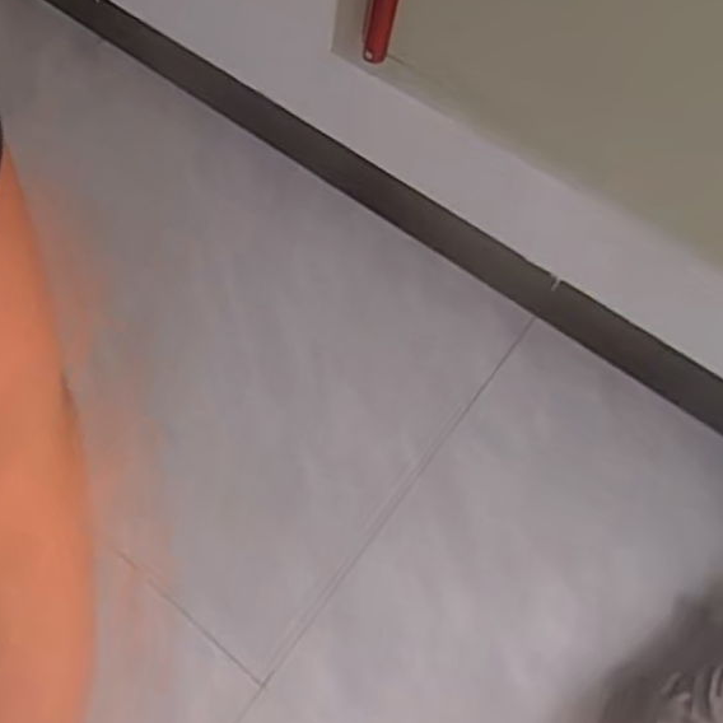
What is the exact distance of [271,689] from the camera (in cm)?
96.8

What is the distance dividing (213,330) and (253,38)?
40.3cm

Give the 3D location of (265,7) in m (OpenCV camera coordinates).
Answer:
(-0.122, -0.457, 1.071)

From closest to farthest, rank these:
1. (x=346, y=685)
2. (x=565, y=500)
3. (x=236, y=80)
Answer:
(x=346, y=685), (x=565, y=500), (x=236, y=80)

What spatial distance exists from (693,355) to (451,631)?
16.25 inches

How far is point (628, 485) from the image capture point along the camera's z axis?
1.108 meters

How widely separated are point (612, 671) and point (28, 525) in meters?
0.893

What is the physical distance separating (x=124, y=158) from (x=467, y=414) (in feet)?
2.070

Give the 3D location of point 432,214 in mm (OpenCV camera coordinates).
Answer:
(90, -198, 1168)

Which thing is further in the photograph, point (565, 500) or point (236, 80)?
point (236, 80)

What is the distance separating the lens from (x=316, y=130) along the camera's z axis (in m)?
1.187

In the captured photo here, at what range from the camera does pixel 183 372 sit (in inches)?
45.60

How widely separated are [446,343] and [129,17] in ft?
2.231

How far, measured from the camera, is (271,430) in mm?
1125

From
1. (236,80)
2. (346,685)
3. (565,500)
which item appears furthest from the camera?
(236,80)

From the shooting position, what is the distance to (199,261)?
1.241 meters

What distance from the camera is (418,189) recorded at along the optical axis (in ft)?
3.775

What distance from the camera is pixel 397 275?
3.978ft

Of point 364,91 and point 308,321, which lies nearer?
point 364,91

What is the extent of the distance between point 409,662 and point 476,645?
0.078 m

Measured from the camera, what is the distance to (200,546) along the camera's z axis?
3.385 feet

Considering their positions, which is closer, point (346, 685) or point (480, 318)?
point (346, 685)

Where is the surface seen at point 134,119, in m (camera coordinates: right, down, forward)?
(-0.353, -0.378, 1.290)
